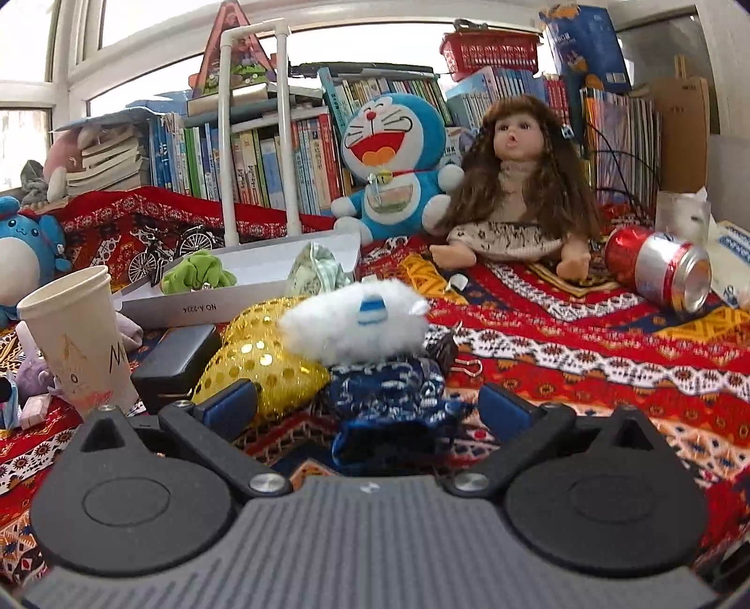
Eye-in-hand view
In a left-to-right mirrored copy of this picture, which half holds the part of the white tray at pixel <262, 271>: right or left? right
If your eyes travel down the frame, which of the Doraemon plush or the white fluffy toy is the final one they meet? the white fluffy toy
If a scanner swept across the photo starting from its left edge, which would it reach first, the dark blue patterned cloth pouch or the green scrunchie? the green scrunchie
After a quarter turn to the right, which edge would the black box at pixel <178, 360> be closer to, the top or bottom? top
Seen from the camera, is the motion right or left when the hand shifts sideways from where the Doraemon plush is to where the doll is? right
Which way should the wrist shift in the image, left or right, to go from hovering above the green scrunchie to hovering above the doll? right
